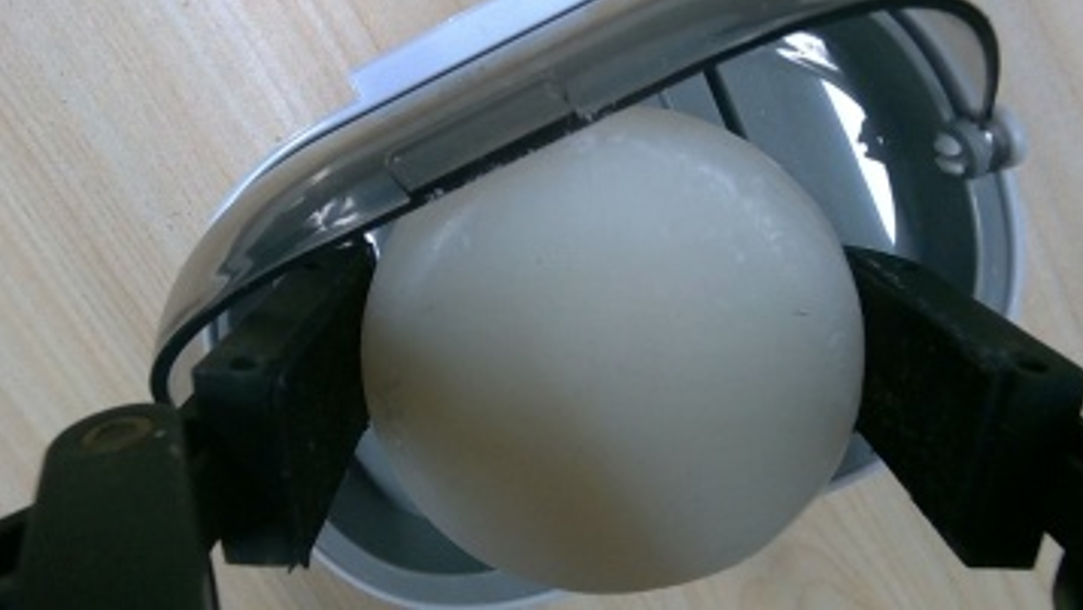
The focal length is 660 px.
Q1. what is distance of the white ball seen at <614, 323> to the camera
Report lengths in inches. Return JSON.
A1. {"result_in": 3.1}

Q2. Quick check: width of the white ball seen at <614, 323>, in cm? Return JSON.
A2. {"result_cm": 6.3}

